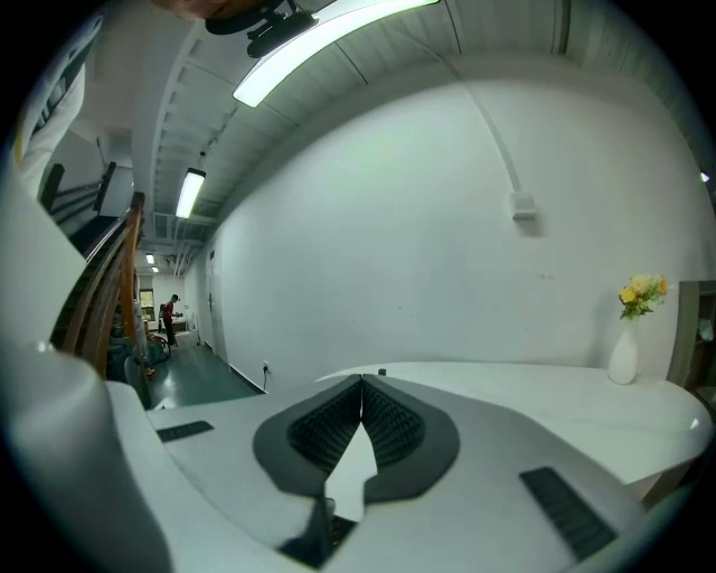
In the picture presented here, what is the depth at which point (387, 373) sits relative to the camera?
1.815ft

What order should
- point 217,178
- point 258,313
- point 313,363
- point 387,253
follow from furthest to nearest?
point 217,178 > point 258,313 > point 313,363 > point 387,253

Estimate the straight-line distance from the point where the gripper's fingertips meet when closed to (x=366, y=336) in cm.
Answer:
68.8

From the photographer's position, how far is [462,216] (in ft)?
1.824

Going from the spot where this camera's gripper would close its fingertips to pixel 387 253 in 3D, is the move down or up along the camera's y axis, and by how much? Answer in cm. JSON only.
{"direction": "up", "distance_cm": 20.5}

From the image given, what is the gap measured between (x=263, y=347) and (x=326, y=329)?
0.842 m

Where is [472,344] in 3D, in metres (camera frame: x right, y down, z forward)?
(0.402, 0.199, 0.536)

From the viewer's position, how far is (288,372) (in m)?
1.140

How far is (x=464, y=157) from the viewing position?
1.748ft

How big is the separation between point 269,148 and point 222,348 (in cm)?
281.5

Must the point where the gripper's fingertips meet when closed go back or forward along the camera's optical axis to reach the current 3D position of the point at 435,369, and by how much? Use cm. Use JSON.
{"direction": "forward", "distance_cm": 43.2}

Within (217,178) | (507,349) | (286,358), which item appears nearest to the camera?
(507,349)

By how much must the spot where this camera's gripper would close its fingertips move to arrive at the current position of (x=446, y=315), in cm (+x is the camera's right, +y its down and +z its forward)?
(32.5, 4.4, 48.3)

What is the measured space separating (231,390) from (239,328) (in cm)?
80.3

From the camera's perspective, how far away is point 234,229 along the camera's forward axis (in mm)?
1775

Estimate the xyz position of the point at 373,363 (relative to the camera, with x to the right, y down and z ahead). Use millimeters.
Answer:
(56, 344, 752)

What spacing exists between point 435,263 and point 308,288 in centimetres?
71.2

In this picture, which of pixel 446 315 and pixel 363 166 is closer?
pixel 446 315

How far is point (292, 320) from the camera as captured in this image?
1080 millimetres

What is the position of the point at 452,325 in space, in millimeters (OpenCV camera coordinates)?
(337, 134, 578)

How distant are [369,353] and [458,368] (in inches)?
15.19

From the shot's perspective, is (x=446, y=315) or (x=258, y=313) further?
(x=258, y=313)

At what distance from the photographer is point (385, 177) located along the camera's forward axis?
0.725 m

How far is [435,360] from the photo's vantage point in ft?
1.981

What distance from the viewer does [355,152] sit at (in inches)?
32.34

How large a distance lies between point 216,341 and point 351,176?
3.234 metres

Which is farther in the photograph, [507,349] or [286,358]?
[286,358]
